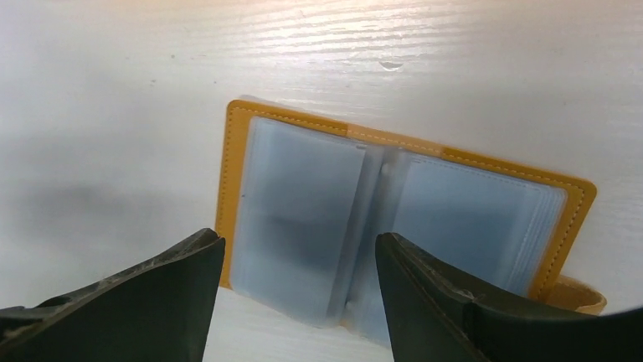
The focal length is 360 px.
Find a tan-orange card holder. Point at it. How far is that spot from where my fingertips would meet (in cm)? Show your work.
Where the fingertips would meet: at (297, 240), depth ≈ 14.9 cm
Tan-orange card holder: at (329, 181), depth ≈ 16.4 cm
Ahead = object depth - fingertip depth = 16.4 - 14.9 = 1.5 cm
Right of the fingertips ≈ 1.4 cm
Down from the fingertips ≈ -2.5 cm
Total distance = sqrt(ahead^2 + right^2 + down^2) = sqrt(1.5^2 + 1.4^2 + (-2.5)^2) = 3.2 cm
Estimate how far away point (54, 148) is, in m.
0.22
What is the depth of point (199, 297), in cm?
11.8
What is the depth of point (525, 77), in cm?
14.1
